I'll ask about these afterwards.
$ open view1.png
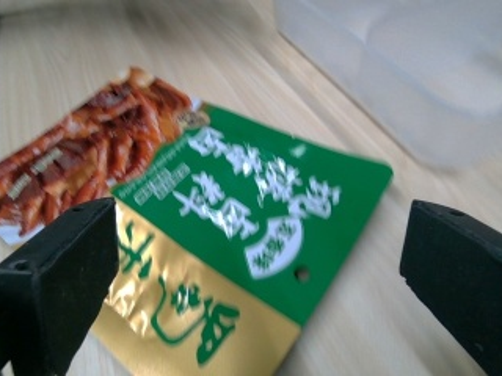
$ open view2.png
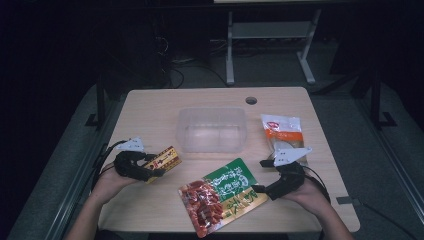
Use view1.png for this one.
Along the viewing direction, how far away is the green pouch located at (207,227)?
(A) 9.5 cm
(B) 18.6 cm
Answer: B
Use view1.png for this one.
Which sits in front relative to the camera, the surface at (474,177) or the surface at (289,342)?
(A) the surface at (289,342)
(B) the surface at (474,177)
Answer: A
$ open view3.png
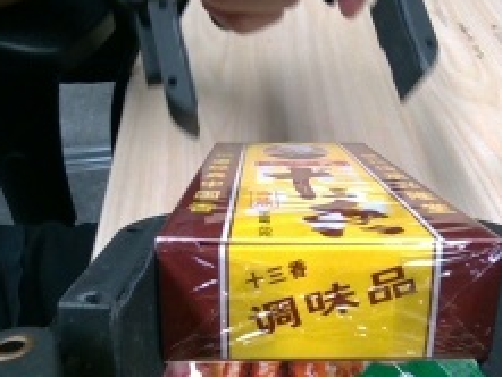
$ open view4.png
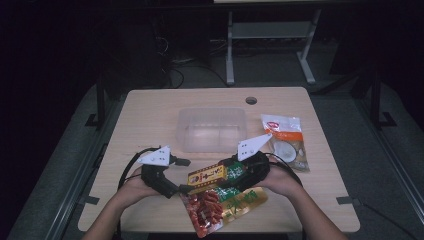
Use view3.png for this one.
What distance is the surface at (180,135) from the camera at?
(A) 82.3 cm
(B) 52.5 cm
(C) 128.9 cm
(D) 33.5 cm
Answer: D
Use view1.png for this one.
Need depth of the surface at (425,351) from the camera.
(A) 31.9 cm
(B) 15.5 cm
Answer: B
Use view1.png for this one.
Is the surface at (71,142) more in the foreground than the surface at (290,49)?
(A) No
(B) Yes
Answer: B
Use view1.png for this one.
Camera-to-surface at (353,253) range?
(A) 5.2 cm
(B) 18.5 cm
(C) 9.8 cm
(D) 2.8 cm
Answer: B
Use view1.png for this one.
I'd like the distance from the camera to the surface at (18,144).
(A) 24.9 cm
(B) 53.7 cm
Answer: A
